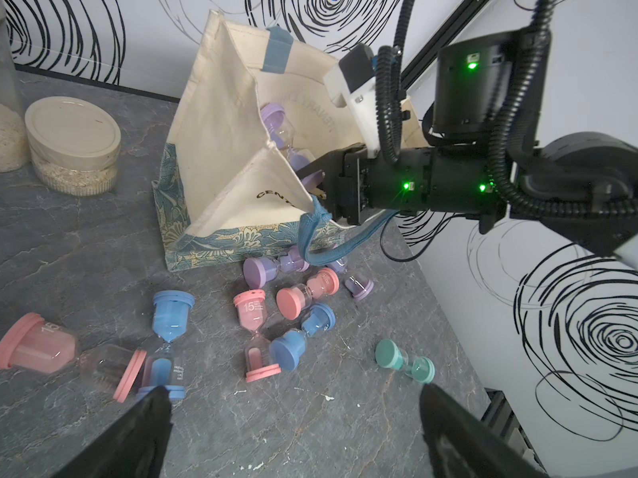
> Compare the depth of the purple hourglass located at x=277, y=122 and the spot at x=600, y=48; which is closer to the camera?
The purple hourglass located at x=277, y=122.
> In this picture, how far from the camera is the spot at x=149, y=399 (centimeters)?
7.8 centimeters.
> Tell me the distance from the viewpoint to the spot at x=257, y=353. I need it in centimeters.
33.3 centimeters.
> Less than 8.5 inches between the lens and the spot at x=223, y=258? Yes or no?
No.
